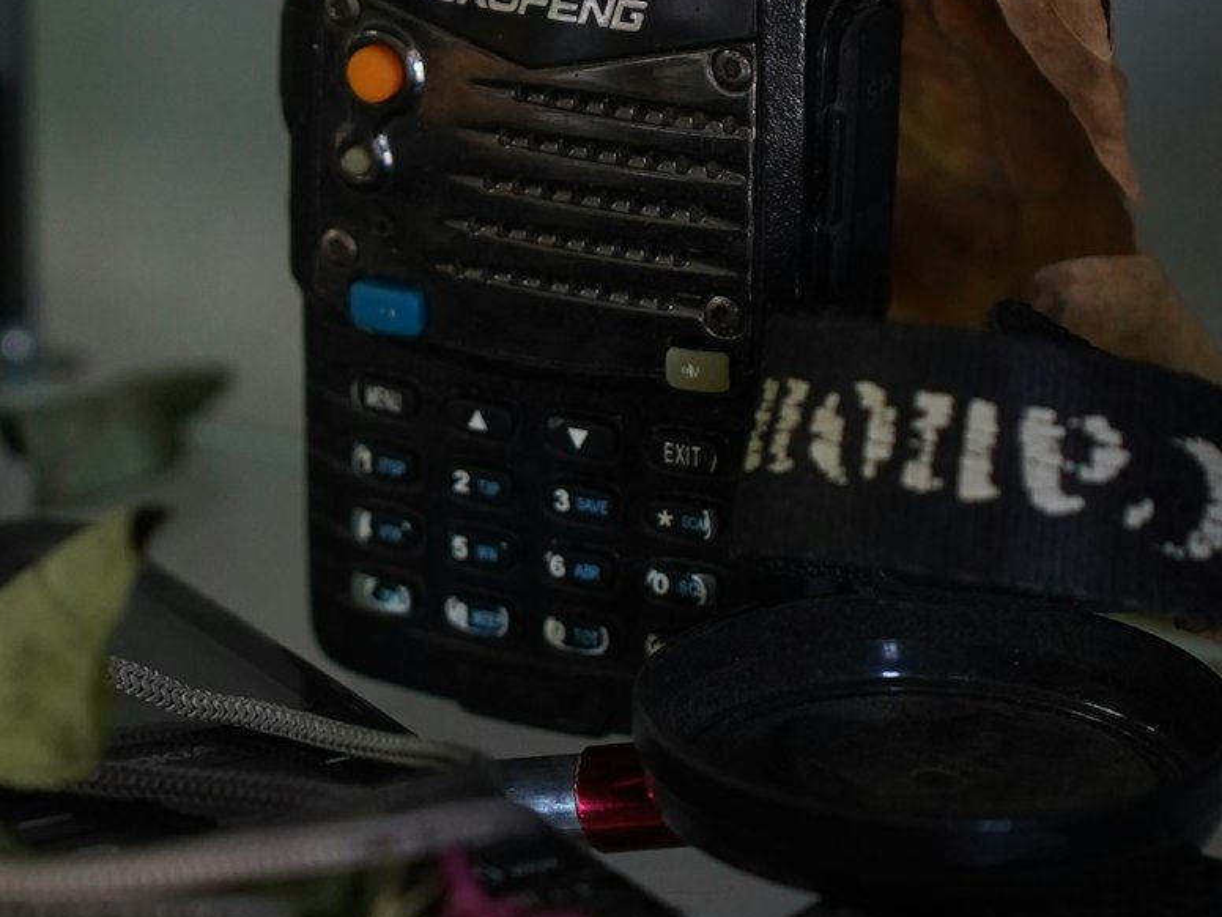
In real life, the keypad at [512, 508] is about 48 mm long.
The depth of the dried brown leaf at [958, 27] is 561 mm.
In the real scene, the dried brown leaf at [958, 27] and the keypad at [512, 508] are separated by 77 mm, point to point.
